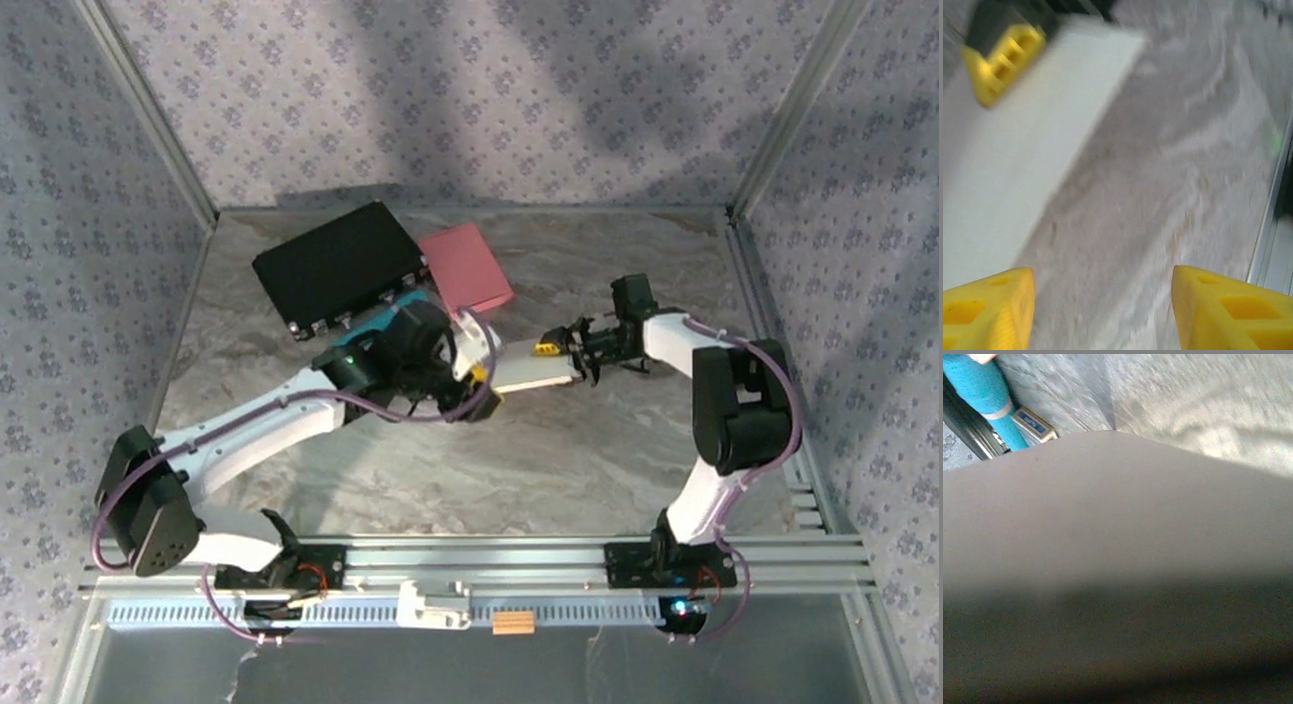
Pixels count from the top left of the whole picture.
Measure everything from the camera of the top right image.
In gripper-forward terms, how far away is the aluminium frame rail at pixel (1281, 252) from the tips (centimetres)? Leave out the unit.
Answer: 18.0
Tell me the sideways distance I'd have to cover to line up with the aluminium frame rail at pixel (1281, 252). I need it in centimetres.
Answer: right 20.1
